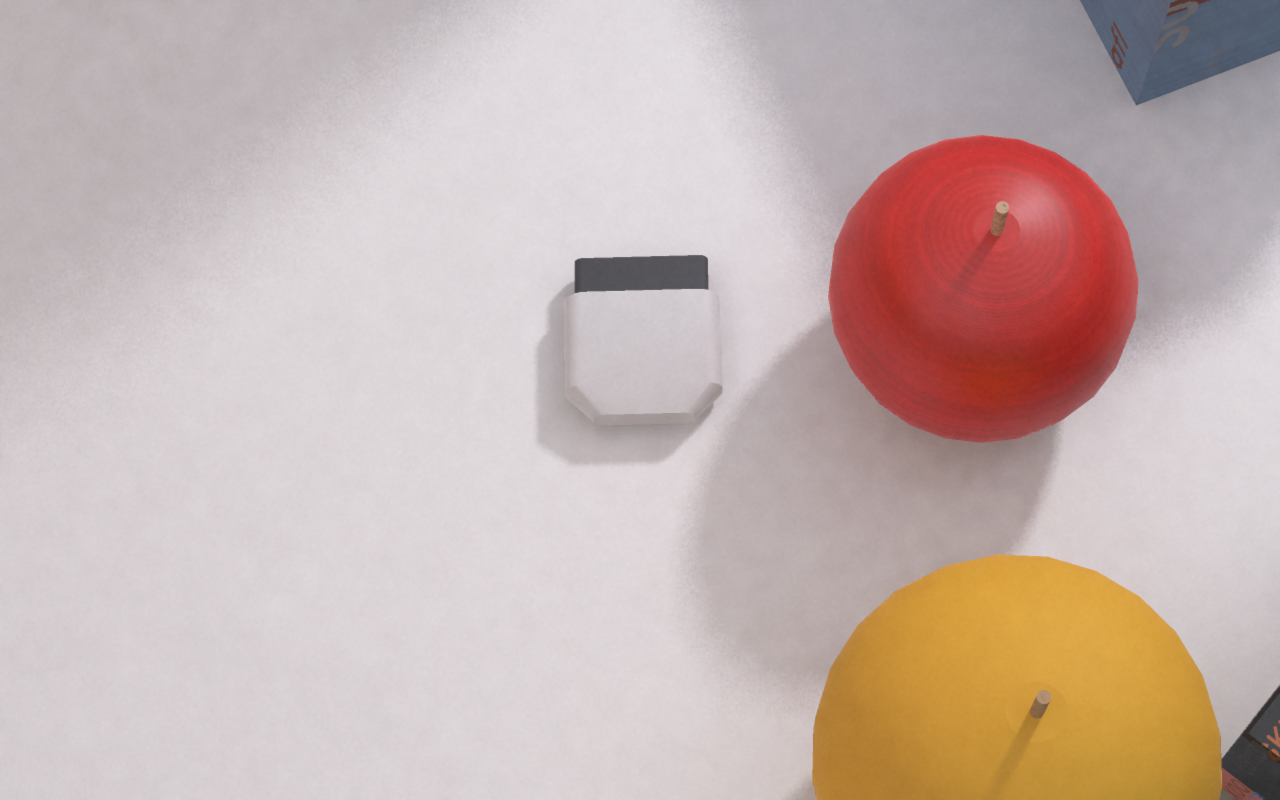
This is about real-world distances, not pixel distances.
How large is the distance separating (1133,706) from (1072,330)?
81mm

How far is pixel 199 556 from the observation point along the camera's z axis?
54.0 centimetres

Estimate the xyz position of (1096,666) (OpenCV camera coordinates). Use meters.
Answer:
(0.080, 0.047, 0.457)

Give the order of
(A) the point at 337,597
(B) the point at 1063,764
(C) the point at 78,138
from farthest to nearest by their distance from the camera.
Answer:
(C) the point at 78,138, (A) the point at 337,597, (B) the point at 1063,764

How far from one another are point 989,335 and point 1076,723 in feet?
0.271

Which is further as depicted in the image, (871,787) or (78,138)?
(78,138)

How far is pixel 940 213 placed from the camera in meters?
0.503

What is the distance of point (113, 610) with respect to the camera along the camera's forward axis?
1.758 ft

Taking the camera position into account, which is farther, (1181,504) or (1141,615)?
(1181,504)

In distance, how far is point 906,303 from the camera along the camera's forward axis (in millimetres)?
502

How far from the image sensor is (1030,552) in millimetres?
536

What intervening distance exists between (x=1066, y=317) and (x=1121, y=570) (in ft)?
0.209

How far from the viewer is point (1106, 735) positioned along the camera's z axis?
1.485 feet

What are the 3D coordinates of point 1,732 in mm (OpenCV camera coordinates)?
(-129, 67, 527)

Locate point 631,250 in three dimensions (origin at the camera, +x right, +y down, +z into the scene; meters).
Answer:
(-0.002, -0.032, 0.562)

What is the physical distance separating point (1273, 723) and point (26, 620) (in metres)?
0.249

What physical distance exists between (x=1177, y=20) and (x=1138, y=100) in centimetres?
3.3

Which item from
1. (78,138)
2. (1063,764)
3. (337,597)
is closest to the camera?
(1063,764)

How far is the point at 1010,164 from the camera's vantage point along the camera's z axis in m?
0.508

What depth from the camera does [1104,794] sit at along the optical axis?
451 mm

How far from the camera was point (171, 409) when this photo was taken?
55.1cm

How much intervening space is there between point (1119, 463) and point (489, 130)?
15.4cm
